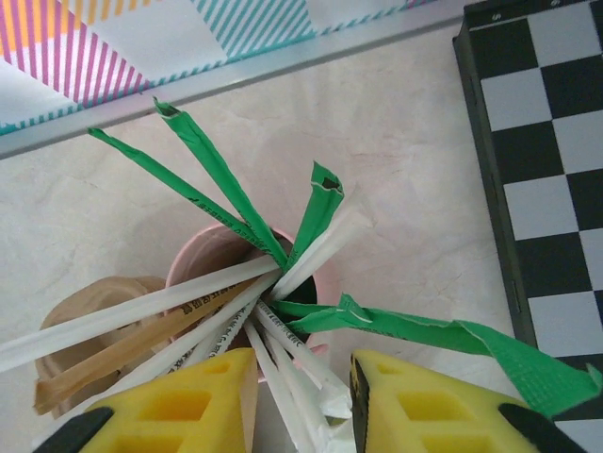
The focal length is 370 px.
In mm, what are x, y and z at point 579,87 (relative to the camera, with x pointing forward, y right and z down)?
(256, 198, -98)

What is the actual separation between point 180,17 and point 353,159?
18.9cm

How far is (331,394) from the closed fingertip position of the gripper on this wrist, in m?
0.069

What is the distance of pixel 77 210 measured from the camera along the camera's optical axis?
37.2 centimetres

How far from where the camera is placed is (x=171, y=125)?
14.3 cm

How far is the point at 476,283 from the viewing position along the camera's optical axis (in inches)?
11.58

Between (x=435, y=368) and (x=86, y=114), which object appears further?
(x=86, y=114)

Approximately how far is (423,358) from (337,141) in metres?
0.195

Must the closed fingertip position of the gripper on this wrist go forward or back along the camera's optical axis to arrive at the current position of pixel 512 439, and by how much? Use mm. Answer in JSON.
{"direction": "back", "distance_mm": 39}

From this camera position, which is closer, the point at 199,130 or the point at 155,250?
the point at 199,130

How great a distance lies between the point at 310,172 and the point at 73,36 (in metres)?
0.228

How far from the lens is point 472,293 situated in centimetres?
29.4

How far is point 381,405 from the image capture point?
2.48 inches

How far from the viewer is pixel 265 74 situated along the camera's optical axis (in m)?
0.358

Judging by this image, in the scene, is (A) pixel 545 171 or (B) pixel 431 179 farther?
(B) pixel 431 179

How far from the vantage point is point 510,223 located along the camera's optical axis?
0.259 meters

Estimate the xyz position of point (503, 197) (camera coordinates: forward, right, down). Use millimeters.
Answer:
(263, 147, -21)

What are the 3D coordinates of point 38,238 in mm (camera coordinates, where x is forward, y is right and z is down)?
(378, -267, 11)

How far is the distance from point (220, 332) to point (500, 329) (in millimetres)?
216

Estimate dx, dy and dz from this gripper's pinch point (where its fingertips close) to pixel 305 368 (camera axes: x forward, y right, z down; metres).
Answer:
(0.082, 0.003, 0.031)

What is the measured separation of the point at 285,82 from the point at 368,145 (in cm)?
9.9

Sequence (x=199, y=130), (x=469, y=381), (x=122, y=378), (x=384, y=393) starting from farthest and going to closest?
(x=469, y=381) → (x=122, y=378) → (x=199, y=130) → (x=384, y=393)

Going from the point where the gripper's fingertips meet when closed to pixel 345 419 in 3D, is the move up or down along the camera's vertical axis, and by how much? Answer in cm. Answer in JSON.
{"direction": "down", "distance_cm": 4.3}

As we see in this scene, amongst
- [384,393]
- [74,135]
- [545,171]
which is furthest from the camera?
[74,135]

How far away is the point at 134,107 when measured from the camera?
0.384 m

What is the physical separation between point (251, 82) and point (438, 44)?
17.3cm

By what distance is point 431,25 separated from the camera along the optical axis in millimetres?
330
